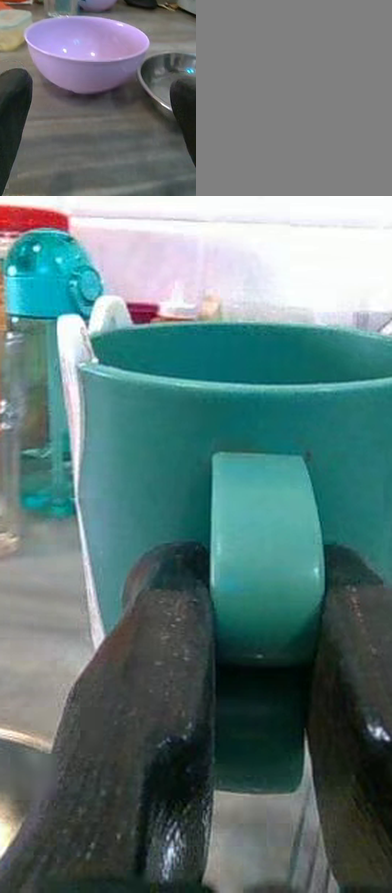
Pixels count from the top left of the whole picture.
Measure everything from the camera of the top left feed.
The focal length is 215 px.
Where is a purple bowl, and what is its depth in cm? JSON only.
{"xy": [86, 52], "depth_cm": 30.6}
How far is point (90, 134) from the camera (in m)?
0.201
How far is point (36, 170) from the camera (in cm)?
16.6
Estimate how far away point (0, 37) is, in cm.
32.1
